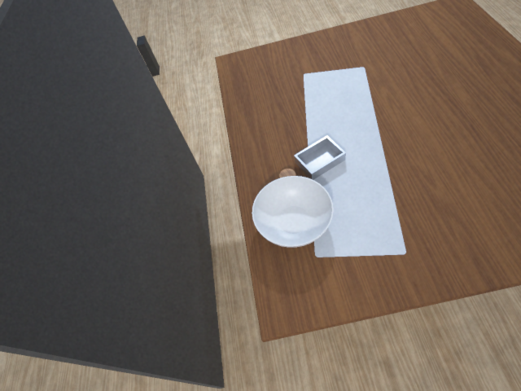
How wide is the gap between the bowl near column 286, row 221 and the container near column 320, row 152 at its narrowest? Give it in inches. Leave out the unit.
1.5
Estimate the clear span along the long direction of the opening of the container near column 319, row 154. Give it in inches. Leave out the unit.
4.1
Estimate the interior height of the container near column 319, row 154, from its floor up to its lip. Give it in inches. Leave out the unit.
1.0
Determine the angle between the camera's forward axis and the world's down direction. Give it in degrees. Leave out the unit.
34
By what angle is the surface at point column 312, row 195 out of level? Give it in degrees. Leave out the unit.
47
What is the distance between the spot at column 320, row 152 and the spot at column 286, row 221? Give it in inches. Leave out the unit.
9.3
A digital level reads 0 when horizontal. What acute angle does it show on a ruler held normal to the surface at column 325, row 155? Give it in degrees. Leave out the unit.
90
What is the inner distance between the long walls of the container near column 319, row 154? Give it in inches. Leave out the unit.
2.8
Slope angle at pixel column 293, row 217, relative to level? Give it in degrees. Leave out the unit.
0
